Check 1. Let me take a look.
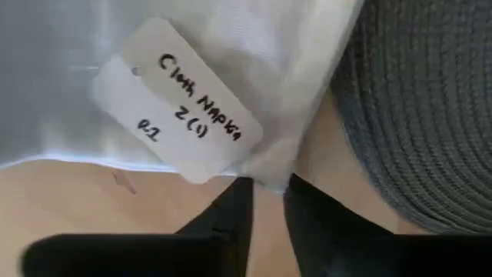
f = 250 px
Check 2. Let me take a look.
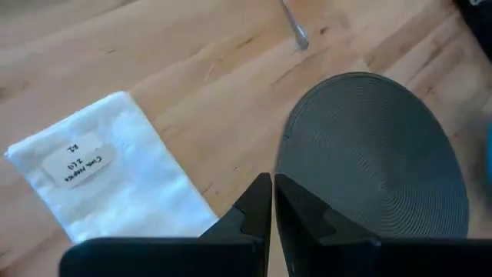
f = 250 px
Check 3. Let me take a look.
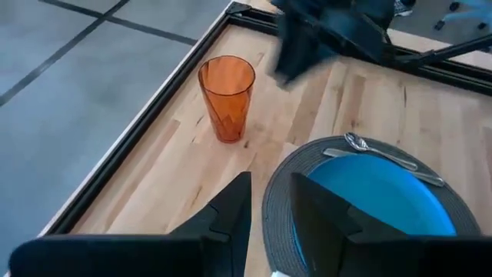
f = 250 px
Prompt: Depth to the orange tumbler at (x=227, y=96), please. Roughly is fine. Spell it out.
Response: Fifteen inches

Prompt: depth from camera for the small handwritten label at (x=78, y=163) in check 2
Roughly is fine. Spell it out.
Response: Ten inches

